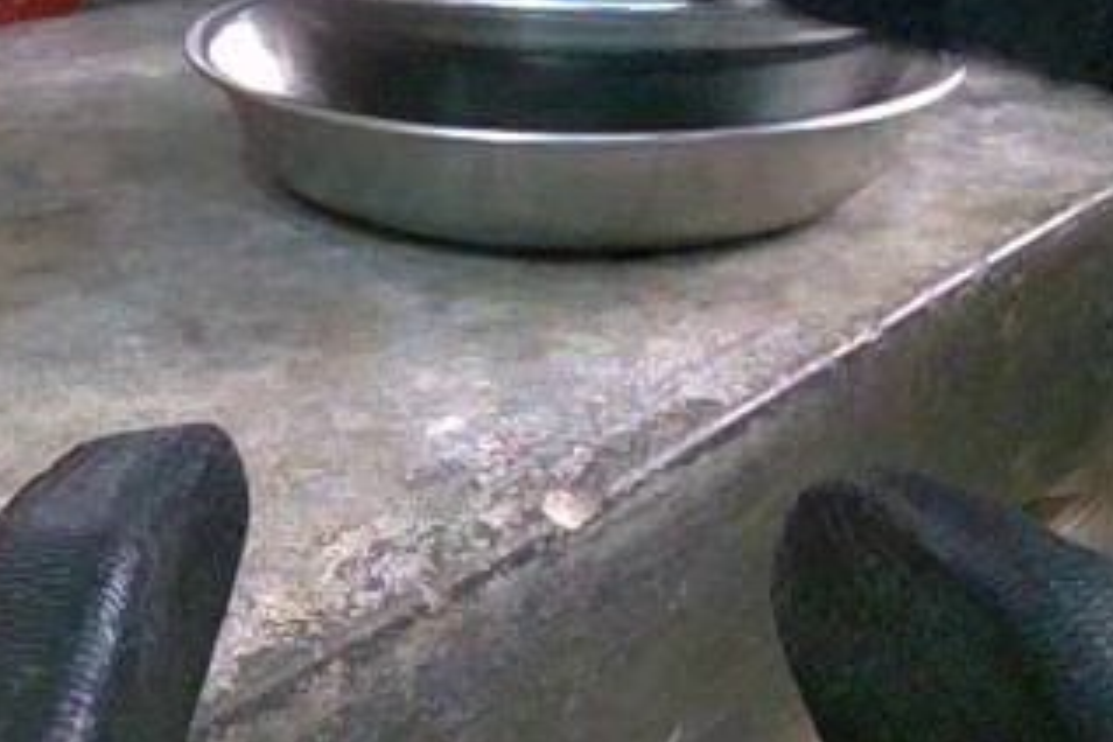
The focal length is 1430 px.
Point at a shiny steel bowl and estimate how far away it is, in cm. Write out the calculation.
Location: (729, 155)
Edges: (231, 105), (883, 161)
Size in the image = √((883 − 231)² + (161 − 105)²) = 654 px
Real size ≈ 13.1 cm
Depth = focal length × real size / size in the image = 1430 × 13.1 / 654 = 28.6 cm
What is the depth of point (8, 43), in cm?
48.0
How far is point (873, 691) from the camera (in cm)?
9.0
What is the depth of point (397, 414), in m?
0.223
